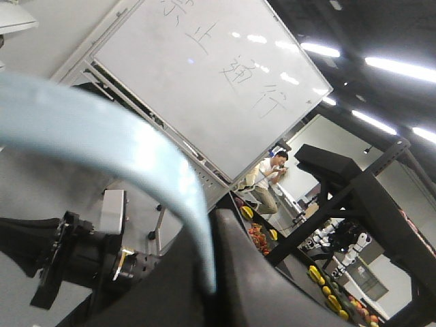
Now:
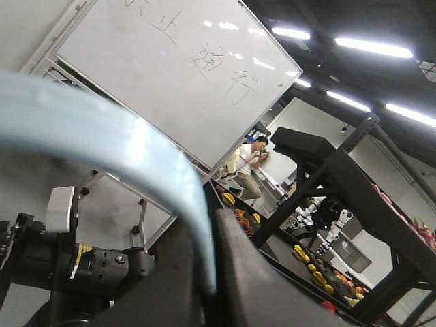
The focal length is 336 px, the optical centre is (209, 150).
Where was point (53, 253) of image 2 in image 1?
[99, 252]
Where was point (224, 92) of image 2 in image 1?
[251, 105]
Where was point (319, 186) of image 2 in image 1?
[343, 207]
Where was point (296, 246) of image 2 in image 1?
[311, 267]
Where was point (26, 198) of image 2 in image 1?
[51, 194]
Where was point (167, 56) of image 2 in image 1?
[198, 66]
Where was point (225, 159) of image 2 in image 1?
[246, 171]
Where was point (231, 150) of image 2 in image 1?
[254, 163]
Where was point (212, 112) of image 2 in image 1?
[237, 123]
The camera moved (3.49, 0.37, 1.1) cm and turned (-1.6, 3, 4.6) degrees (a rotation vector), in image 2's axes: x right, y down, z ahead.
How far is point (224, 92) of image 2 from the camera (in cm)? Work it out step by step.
Match in image 1: (251, 105)
Lens distortion: small
With the camera's turn undone = (251, 105) rotated by (1.6, -3, -4.6) degrees = (229, 93)
Parallax in x = 229 − 224 = 5 px, too small to triangulate
Depth by eye ≈ 202.1 cm
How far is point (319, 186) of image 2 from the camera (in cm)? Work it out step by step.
Match in image 1: (343, 207)
Lens distortion: small
With the camera's turn undone = (343, 207) rotated by (1.6, -3, -4.6) degrees = (326, 186)
Parallax in x = 326 − 319 = 7 px, too small to triangulate
Depth by eye ≈ 151.1 cm
